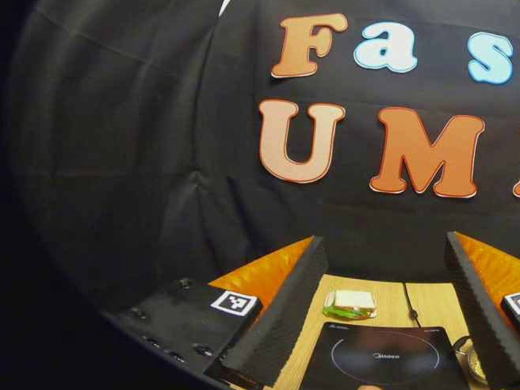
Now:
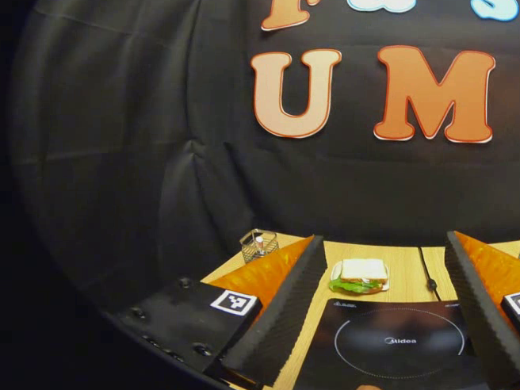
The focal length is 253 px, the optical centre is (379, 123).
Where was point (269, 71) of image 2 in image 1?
[276, 118]
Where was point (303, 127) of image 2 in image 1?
[305, 173]
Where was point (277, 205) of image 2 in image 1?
[274, 238]
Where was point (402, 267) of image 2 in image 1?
[388, 299]
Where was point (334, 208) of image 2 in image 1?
[327, 247]
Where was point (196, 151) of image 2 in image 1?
[200, 182]
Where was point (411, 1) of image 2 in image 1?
[413, 61]
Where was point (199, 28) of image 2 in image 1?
[210, 63]
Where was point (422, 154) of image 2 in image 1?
[412, 205]
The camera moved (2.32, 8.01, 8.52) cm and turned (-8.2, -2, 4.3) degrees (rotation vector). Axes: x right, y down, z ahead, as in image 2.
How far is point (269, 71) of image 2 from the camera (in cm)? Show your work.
Same point in image 1: (276, 118)
Lens distortion: too large to triangulate
Depth: about 81.2 cm
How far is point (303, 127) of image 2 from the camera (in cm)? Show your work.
Same point in image 1: (305, 173)
Lens distortion: too large to triangulate
Depth: about 80.0 cm
